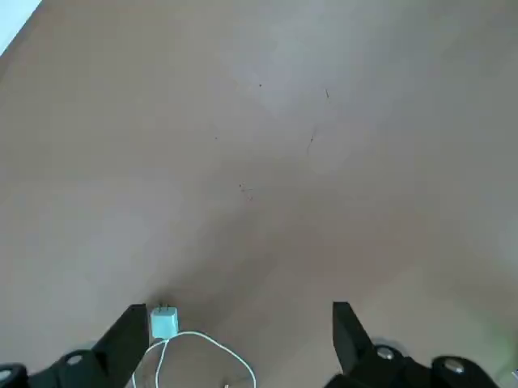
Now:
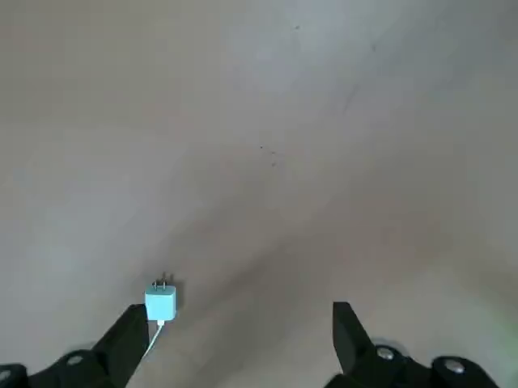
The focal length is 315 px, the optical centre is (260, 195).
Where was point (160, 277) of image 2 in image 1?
[163, 300]
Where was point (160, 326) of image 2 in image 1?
[165, 343]
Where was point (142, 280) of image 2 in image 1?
[149, 303]
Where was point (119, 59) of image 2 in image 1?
[118, 123]
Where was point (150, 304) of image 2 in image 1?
[155, 323]
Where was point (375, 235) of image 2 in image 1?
[346, 255]
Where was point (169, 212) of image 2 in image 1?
[167, 245]
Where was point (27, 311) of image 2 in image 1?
[55, 333]
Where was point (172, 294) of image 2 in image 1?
[174, 314]
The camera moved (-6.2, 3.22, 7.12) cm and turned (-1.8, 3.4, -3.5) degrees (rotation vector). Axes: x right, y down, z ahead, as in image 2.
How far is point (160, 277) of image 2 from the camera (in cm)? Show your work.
Same point in image 1: (163, 300)
Lens distortion: small
With the camera's turn undone = (163, 300) rotated by (1.8, -3.4, 3.5) degrees = (137, 284)
Parallax in x = 137 - 160 = -23 px
Pixels from centre = 137 - 260 = -123 px
Depth = (focal length * move right - pixels from centre * move ahead) / parallax = (315 * (-6.2) - (-123) * 7.12) / (-23) = (-1953 - (-875.76)) / (-23) = -1077.24 / (-23) = 46.8 cm
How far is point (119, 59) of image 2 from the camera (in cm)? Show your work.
Same point in image 1: (118, 123)
Lens distortion: small
With the camera's turn undone = (118, 123) rotated by (1.8, -3.4, 3.5) degrees = (99, 101)
Parallax in y = 101 - 59 = 42 px
Pixels from centre = 101 - 195 = -94 px
Depth = (focal length * move down - pixels from centre * move ahead) / parallax = (315 * 3.22 - (-94) * 7.12) / 42 = (1014.3 - (-669.28)) / 42 = 1683.58 / 42 = 40.1 cm
